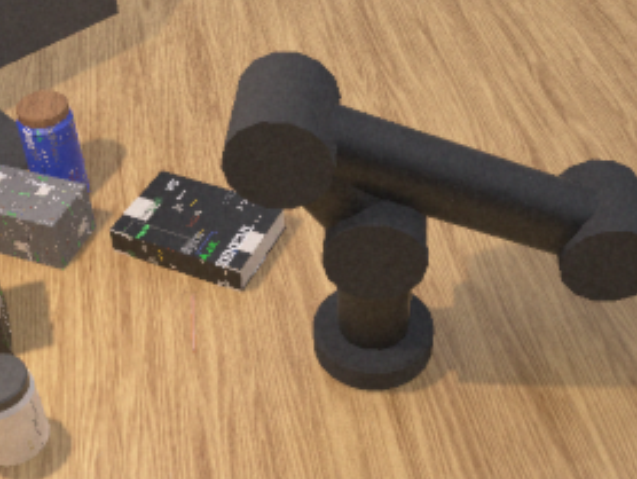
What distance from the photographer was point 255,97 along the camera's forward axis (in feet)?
2.622

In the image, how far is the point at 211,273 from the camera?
108.6cm

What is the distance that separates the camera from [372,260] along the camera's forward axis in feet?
2.843

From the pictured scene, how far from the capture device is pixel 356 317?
951 millimetres

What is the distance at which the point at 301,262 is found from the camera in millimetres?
1118

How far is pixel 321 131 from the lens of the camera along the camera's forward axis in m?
0.785

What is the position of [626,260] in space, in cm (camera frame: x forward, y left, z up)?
(90.6, -29.0, -1.9)

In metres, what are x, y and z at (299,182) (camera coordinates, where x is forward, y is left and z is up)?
(0.808, 0.016, 0.049)

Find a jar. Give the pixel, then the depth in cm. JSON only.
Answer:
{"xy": [51, 136], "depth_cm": 110.5}

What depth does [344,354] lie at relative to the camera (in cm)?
97.4

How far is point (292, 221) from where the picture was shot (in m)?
1.170
